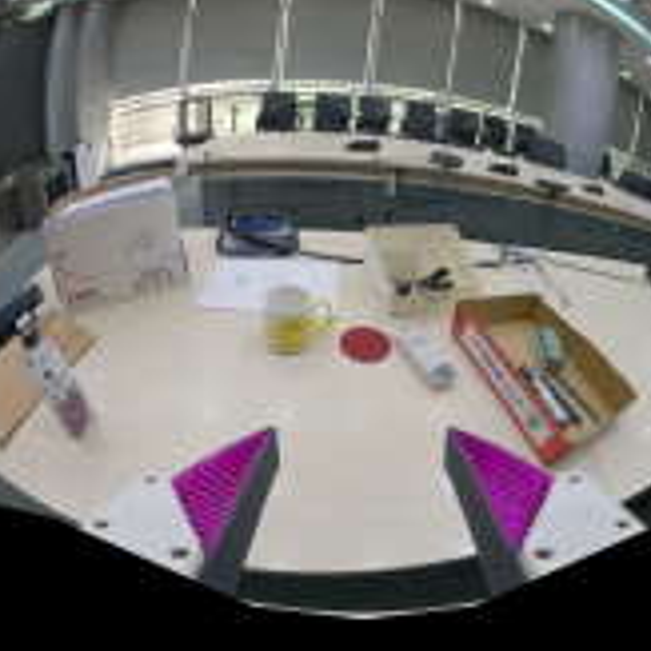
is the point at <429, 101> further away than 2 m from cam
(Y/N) Y
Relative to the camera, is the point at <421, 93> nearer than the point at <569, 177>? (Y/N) N
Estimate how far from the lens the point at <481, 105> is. It's about 4.54 m away.
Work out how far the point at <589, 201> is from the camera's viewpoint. It's 1.75 m away.
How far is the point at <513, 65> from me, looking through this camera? The camera is 4.02 m from the point at <513, 65>.
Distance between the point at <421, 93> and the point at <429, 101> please approx 0.19 m
